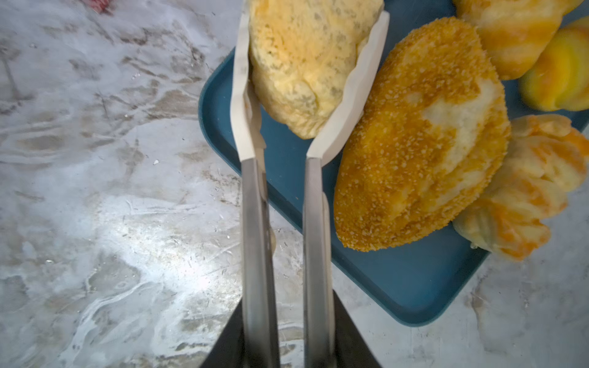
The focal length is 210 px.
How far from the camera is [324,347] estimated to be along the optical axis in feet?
0.20

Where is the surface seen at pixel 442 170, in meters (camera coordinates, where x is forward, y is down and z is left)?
(0.120, -0.007, -0.089)

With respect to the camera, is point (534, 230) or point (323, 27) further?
point (534, 230)

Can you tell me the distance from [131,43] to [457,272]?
0.33m

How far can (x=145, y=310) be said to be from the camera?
0.532 feet

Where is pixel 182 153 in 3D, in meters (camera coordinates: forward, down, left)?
(0.158, -0.021, 0.082)

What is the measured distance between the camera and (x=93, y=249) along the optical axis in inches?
6.04

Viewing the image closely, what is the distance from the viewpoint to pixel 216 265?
16.8 cm

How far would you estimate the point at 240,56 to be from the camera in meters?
0.10

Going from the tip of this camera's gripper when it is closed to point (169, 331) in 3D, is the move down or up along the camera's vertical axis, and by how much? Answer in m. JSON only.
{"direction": "down", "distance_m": 0.062}

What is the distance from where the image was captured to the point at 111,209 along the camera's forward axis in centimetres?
15.4

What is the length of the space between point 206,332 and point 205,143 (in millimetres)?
145

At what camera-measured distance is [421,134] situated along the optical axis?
0.12 meters

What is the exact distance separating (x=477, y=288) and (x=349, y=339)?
0.761ft

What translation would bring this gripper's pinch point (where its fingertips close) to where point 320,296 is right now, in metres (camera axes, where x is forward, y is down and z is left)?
(-0.029, -0.017, -0.011)

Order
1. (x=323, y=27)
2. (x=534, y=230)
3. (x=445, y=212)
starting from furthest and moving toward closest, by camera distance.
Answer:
(x=534, y=230)
(x=445, y=212)
(x=323, y=27)

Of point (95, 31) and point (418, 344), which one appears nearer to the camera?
point (95, 31)

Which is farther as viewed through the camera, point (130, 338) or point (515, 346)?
point (515, 346)

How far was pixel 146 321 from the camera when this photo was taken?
0.16 metres

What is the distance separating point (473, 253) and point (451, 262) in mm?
22

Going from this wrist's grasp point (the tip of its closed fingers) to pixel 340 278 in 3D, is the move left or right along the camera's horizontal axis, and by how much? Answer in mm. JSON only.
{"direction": "right", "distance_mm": 46}

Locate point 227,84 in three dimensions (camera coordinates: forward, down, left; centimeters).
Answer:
(15.5, -6.9, 4.7)

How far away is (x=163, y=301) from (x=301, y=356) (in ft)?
0.41

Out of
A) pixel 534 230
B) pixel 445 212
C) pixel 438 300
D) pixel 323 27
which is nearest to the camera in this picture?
pixel 323 27

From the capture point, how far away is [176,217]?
6.33 inches

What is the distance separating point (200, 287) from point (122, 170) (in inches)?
4.07

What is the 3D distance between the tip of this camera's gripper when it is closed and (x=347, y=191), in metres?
0.08
